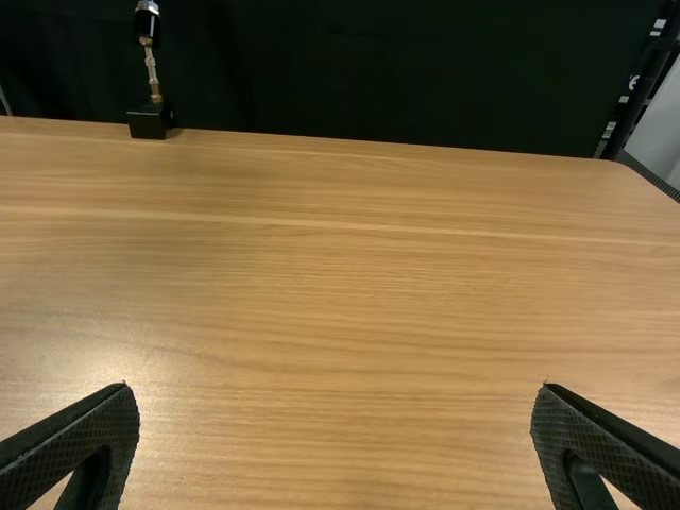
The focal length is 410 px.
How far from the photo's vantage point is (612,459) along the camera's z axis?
0.067m

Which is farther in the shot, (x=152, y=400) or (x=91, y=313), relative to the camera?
(x=91, y=313)

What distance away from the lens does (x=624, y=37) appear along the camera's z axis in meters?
0.719

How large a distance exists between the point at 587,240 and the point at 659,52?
0.573m

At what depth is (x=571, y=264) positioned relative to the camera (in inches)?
15.67

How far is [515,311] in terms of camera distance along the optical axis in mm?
337

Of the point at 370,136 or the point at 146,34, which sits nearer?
the point at 146,34

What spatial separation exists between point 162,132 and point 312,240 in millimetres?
302

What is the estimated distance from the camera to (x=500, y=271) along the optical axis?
14.93 inches

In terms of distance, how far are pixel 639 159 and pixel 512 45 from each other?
1.702m

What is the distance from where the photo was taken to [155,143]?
21.23 inches

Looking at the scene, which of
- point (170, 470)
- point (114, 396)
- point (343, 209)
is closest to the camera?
point (114, 396)

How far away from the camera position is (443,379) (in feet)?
0.910

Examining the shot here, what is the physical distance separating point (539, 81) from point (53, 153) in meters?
0.791

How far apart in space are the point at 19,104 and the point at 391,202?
29.24 inches

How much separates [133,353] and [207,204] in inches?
7.72

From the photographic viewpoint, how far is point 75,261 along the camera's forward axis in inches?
13.46

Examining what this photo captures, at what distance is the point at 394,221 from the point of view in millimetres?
434

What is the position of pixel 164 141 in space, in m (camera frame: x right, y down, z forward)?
(-0.226, -0.154, 0.548)

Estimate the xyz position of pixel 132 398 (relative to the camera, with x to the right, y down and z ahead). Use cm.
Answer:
(-4.7, 3.3, 9.5)

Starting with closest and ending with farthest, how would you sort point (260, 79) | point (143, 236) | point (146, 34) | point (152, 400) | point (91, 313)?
point (152, 400)
point (91, 313)
point (143, 236)
point (146, 34)
point (260, 79)

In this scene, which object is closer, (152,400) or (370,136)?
(152,400)

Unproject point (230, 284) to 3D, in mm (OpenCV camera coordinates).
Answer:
(-84, 22, 336)
